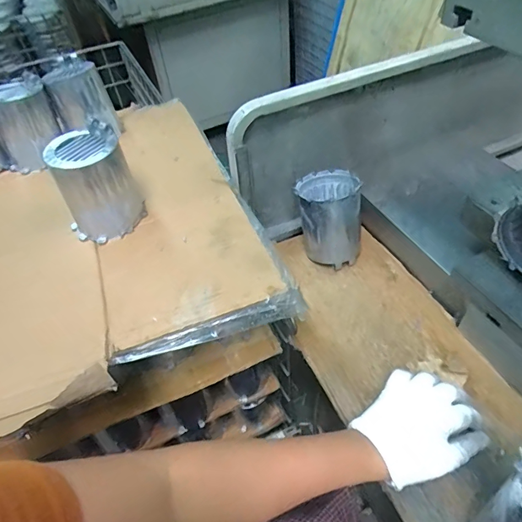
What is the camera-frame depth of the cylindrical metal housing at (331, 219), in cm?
63.0
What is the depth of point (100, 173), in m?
0.492
